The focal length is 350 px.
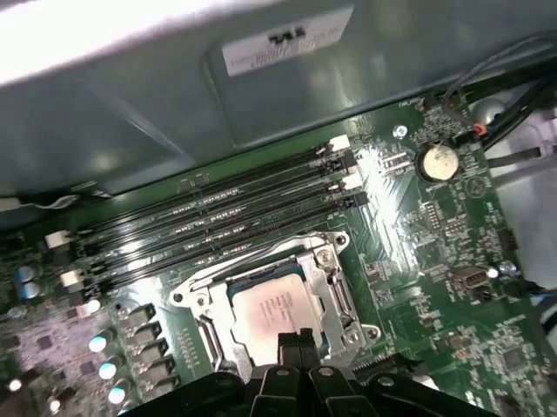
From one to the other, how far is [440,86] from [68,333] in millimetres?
243

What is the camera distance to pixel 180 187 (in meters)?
0.18

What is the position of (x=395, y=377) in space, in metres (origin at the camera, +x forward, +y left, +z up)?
(0.105, -0.036, -0.051)

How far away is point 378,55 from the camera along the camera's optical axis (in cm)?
11.0

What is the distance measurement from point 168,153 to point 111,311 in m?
0.10

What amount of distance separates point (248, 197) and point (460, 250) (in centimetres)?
12.5

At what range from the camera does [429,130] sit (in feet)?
0.64

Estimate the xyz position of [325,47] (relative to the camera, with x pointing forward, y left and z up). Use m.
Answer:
(0.090, -0.013, 0.043)

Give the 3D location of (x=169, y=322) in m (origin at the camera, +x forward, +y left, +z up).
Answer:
(0.186, 0.058, -0.060)

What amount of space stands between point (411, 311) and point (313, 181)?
0.09 meters

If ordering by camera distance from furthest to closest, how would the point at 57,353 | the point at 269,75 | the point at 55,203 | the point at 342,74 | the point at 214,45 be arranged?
1. the point at 57,353
2. the point at 55,203
3. the point at 342,74
4. the point at 269,75
5. the point at 214,45

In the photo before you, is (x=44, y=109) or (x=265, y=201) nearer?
(x=44, y=109)

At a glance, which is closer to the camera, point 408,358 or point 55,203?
point 55,203

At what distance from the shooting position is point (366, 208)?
19.3cm

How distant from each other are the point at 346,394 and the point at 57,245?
148mm

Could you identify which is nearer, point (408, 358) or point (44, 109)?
point (44, 109)

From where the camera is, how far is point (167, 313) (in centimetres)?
18.6

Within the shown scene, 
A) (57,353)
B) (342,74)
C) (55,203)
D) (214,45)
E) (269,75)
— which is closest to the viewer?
(214,45)

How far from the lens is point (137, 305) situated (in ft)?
0.61

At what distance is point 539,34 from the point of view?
6.07 inches

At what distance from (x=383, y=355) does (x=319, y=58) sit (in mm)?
165

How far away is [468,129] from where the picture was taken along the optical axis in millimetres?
195

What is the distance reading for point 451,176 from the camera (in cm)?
19.1
